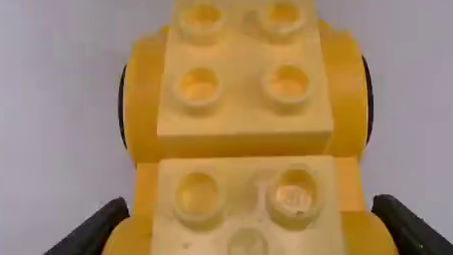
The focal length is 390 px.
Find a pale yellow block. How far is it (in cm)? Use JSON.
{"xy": [245, 84], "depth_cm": 6.8}
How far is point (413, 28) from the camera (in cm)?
13.8
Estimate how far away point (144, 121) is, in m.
0.078
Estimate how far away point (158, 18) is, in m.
0.145
